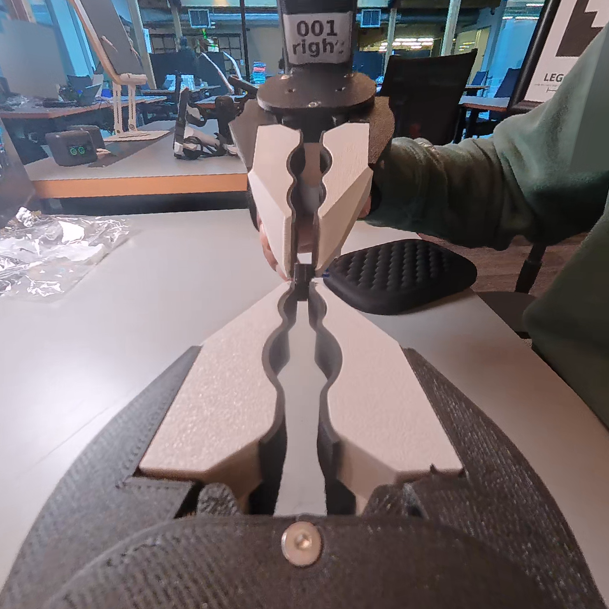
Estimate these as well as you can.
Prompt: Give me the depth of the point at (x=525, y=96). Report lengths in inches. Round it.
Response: Approximately 25 inches.

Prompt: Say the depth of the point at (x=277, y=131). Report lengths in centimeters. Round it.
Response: Approximately 19 centimeters.

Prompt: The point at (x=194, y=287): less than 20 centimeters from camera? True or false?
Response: False.

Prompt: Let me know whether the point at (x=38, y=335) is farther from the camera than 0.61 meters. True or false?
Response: False.

